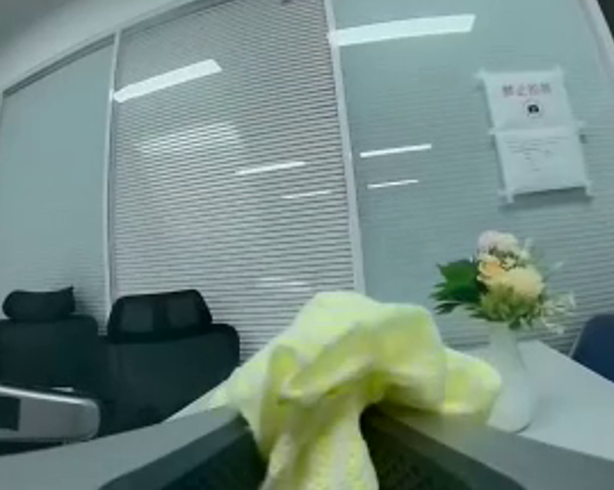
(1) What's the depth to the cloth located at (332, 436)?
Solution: The camera is 93 mm from the cloth located at (332, 436).
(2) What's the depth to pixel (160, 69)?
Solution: The camera is 1457 mm from pixel (160, 69).
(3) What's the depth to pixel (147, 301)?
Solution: The camera is 1171 mm from pixel (147, 301).
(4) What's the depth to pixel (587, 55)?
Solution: The camera is 1027 mm from pixel (587, 55).
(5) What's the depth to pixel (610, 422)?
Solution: The camera is 446 mm from pixel (610, 422).
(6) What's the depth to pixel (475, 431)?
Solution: The camera is 76 mm from pixel (475, 431).
